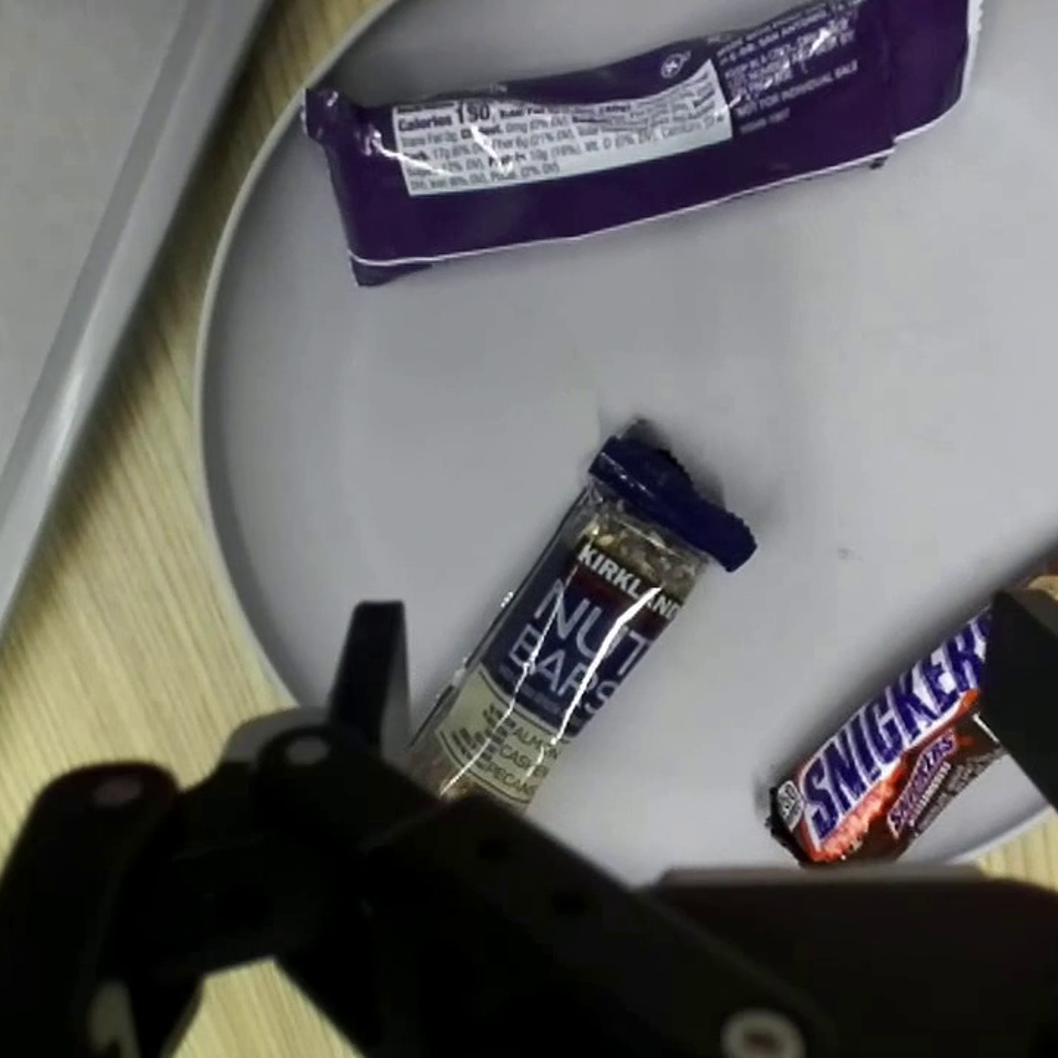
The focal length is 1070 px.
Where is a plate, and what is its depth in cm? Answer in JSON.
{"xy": [951, 343], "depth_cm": 26.3}
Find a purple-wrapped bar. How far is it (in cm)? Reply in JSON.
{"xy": [566, 156], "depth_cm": 22.7}
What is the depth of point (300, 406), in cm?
27.7
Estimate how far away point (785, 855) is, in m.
0.31
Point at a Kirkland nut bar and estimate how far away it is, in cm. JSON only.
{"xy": [644, 531], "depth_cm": 26.8}
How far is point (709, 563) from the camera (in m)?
0.28
